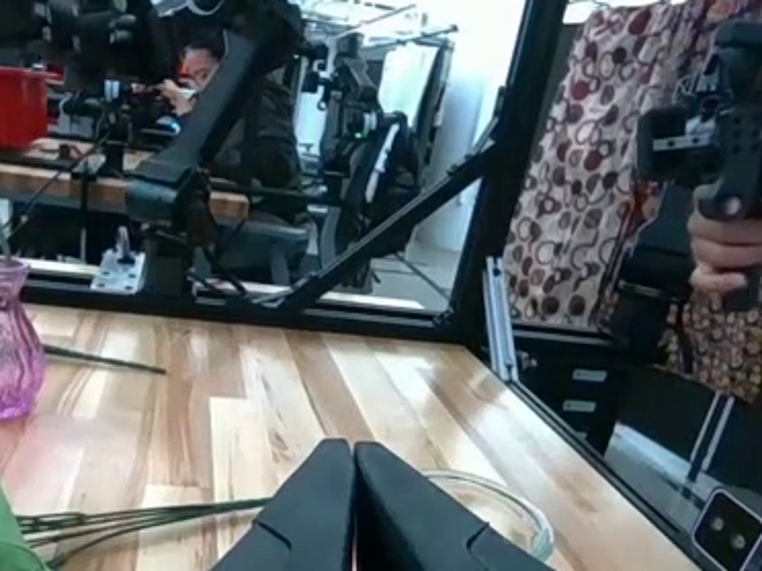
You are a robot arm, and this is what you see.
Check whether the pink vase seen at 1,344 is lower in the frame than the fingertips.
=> no
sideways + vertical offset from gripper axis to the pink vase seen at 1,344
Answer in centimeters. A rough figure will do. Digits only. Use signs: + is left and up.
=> 22, -9
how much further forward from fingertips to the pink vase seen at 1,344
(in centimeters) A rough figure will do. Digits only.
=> 34
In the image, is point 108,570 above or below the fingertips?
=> below
